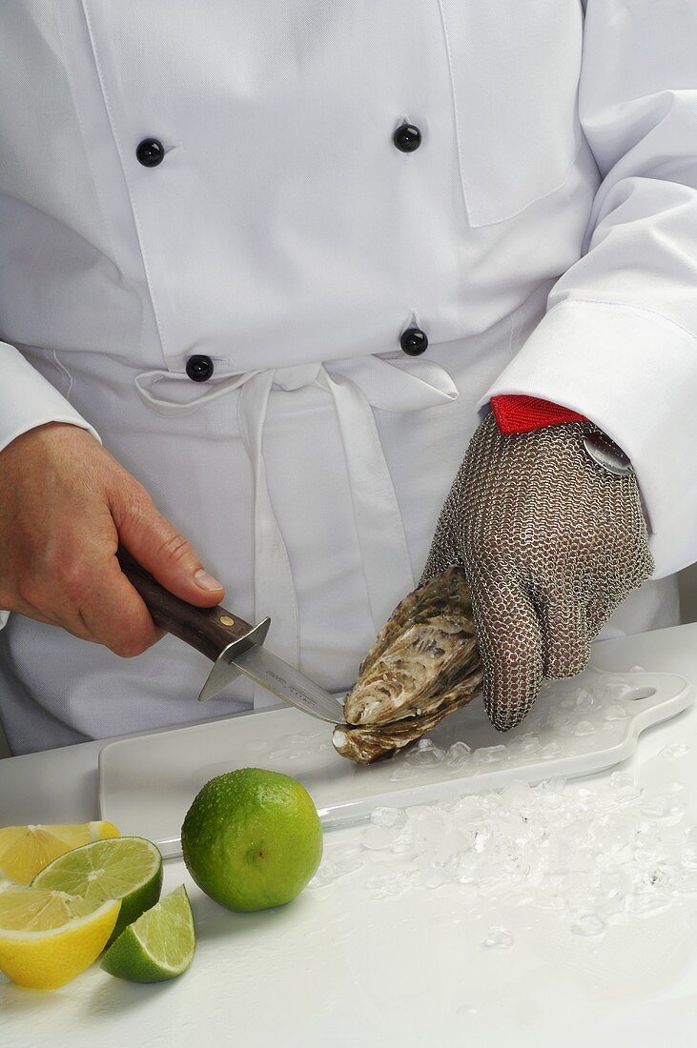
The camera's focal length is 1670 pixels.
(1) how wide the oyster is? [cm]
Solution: 5 centimetres
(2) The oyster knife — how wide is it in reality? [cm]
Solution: 4 centimetres
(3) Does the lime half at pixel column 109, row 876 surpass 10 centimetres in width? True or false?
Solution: False
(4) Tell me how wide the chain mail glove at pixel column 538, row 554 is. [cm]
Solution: 11 centimetres
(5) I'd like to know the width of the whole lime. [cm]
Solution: 6 centimetres
